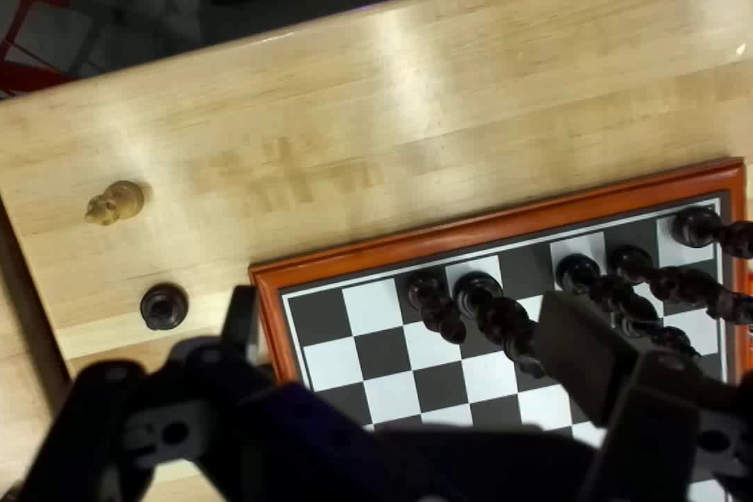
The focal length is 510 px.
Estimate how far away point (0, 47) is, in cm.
122.2
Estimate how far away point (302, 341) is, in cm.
40.4
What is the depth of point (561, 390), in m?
0.418
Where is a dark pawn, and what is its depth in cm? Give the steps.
Position in the image: (164, 307)
Edge pixels: (140, 306), (188, 306)
Size in pixels = 188 - 140 = 48 px
True size ≈ 3.7 cm
Distance from the camera = focal length * true size / size in pixels = 510 * 3.7 / 48 = 39.3 cm
